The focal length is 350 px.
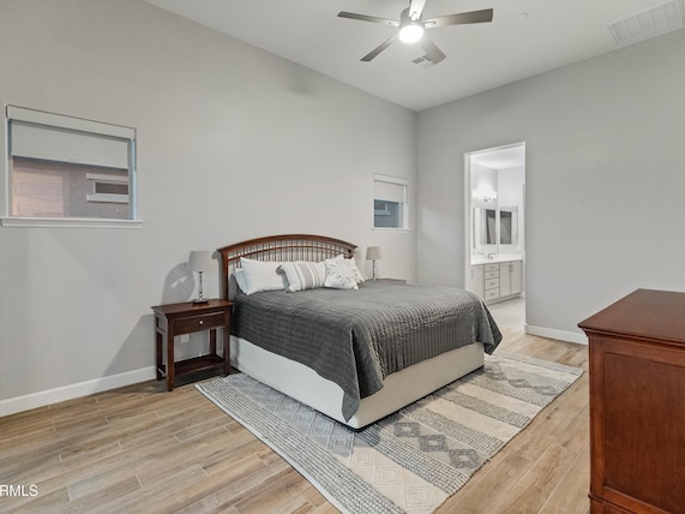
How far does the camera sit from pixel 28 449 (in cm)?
206

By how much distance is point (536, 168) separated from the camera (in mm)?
4548

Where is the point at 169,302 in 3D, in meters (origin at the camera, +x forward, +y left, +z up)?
(3.23, 1.61, -0.42)

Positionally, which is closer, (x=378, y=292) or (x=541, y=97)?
(x=378, y=292)

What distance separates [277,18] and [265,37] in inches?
15.4

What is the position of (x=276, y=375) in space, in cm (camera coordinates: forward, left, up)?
(283, 54, -96)

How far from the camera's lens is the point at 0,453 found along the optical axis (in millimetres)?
2020

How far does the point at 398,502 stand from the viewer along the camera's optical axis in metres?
1.65

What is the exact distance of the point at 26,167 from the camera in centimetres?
260

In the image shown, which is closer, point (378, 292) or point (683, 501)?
point (683, 501)

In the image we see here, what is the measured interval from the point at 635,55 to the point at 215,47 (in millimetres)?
4398

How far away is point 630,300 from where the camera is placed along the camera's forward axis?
5.82 ft

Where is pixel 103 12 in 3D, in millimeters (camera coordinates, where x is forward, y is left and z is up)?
(2834, 1965, 2006)

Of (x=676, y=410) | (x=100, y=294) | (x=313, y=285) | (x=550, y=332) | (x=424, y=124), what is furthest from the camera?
(x=424, y=124)

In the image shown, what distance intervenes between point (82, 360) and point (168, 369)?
2.24 ft

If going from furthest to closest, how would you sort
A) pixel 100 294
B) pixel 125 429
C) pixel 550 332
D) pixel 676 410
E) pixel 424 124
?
pixel 424 124 → pixel 550 332 → pixel 100 294 → pixel 125 429 → pixel 676 410

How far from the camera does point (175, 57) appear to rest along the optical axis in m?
3.23

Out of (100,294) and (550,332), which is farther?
(550,332)

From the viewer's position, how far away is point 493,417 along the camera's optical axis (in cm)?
245

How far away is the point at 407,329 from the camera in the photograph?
8.30 feet

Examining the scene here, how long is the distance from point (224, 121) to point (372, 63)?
6.25 ft

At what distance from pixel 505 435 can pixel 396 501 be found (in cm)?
96

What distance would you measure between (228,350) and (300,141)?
8.41 ft
